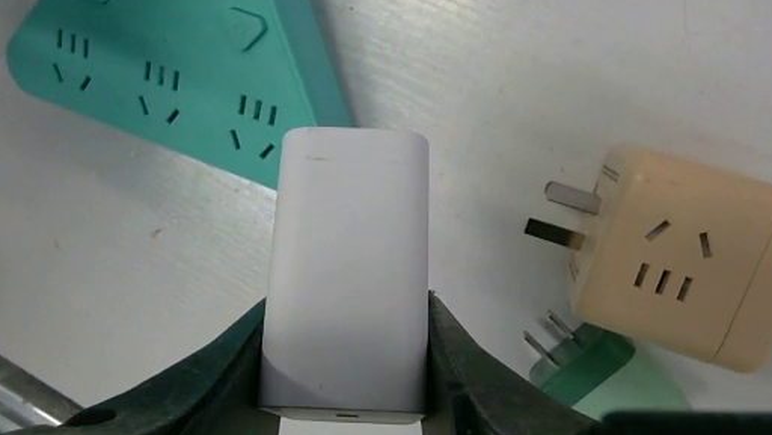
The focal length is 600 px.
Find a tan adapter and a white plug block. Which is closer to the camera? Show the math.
Tan adapter: at (694, 259), depth ≈ 17.1 cm
White plug block: at (346, 327), depth ≈ 10.7 cm
Comparison: 10.7 < 17.1
Closer to the camera: white plug block
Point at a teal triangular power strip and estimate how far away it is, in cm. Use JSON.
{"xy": [174, 32], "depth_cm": 21.5}
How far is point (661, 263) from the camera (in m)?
0.173
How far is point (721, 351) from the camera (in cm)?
17.4
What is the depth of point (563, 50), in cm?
22.2
